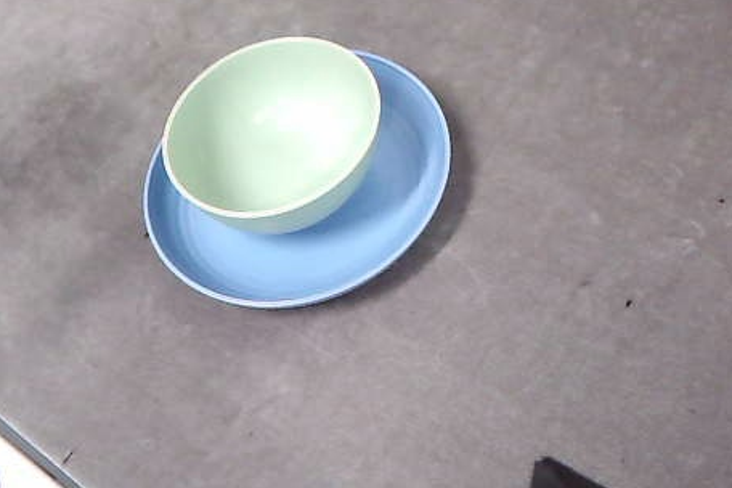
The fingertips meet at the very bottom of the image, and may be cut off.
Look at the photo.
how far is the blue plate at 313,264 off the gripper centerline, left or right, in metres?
Right: 0.030 metres
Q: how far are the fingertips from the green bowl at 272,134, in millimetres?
About 393 millimetres
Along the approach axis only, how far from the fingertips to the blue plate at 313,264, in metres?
About 0.320 metres
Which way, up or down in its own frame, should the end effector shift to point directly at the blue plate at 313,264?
Down
